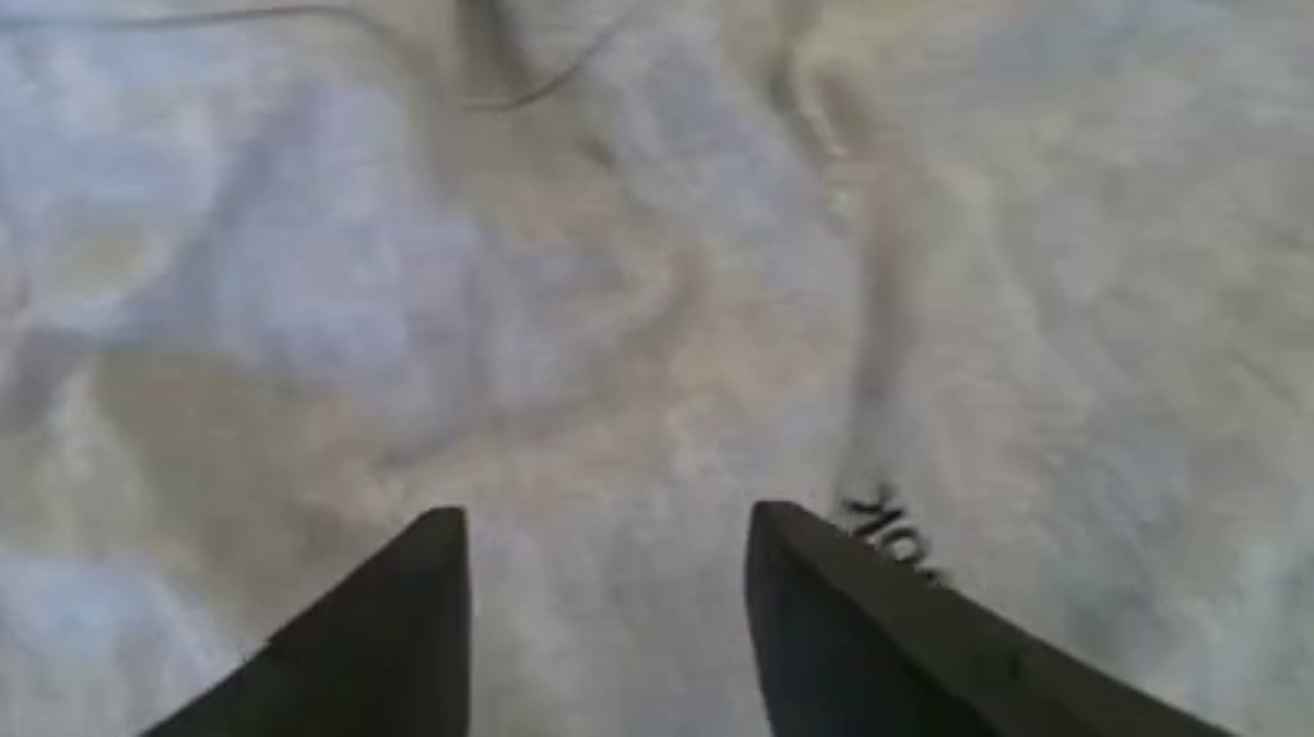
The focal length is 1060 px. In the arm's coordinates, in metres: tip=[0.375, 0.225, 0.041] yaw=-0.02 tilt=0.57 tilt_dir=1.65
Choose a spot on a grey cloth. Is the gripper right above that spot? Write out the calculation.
Grey cloth: at (591, 168)
Where the gripper would land: (600, 586)
Error right in the image ≈ 0.000 m
Error up in the image ≈ 0.059 m
Image right, in the arm's axes = (cos(yaw), sin(yaw)) = (cos(-0.02), sin(-0.02)) = (1.000, -0.020)
Image up, in the arm's axes = (-sin(yaw), cos(yaw)) = (0.020, 1.000)
Move = error right × image right + error up × image up = 0.000 × (1.000, -0.020) + 0.059 × (0.020, 1.000) = (0.001, 0.059) m
Target = tip + move = (0.375, 0.225) + (0.001, 0.059) = (0.376, 0.284) m
Length of the move = √(0.001² + 0.059²) = 0.059 m
Lined up (within 0.02 m)? 0.059 ≥ 0.02, so no
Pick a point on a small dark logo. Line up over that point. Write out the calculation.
Small dark logo: at (883, 509)
Where the gripper would land: (600, 586)
Error right in the image ≈ 0.040 m
Error up in the image ≈ 0.011 m
Image right, in the arm's axes = (cos(yaw), sin(yaw)) = (cos(-0.02), sin(-0.02)) = (1.000, -0.020)
Image up, in the arm's axes = (-sin(yaw), cos(yaw)) = (0.020, 1.000)
Move = error right × image right + error up × image up = 0.040 × (1.000, -0.020) + 0.011 × (0.020, 1.000) = (0.040, 0.010) m
Target = tip + move = (0.375, 0.225) + (0.040, 0.010) = (0.415, 0.235) m
Length of the move = √(0.040² + 0.010²) = 0.041 m
Already lined up (within 0.02 m)? 0.041 ≥ 0.02, so no
